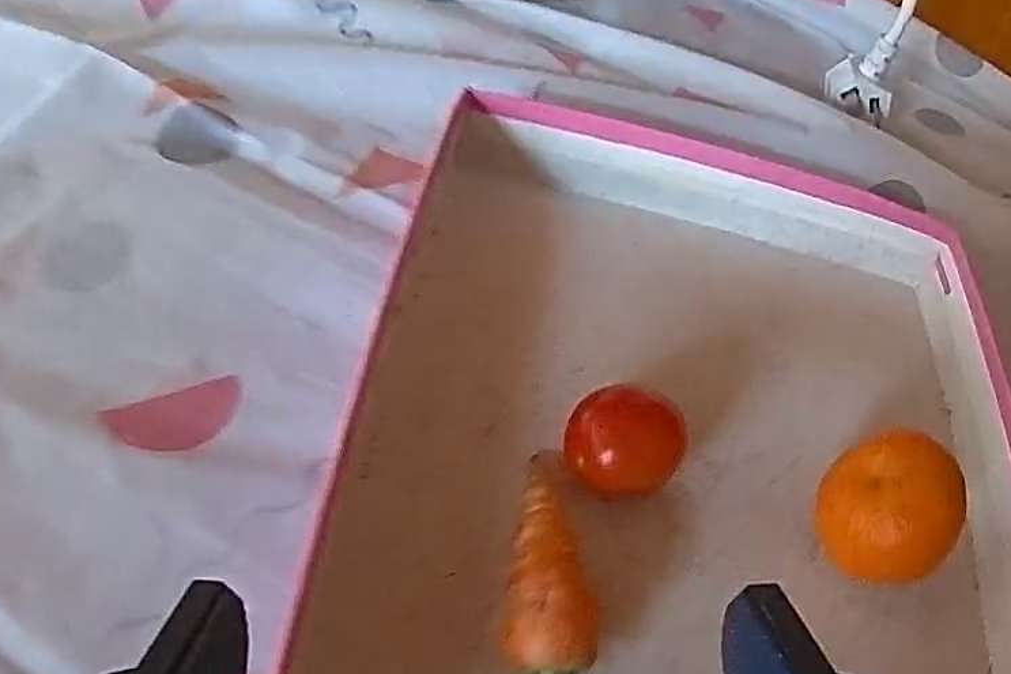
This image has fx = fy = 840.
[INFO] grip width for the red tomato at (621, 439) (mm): 30
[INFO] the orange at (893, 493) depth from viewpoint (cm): 18
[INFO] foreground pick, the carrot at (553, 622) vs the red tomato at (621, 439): carrot
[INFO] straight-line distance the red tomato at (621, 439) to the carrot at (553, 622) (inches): 2
